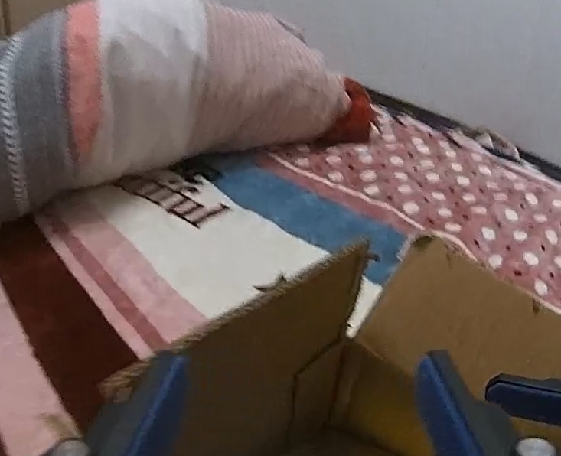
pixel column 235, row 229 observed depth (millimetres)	511
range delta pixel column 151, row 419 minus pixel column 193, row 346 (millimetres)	-66
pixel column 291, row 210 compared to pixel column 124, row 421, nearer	pixel column 124, row 421
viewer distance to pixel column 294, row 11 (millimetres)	2380
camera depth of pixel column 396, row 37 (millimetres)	1982
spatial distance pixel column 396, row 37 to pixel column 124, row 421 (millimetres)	2177
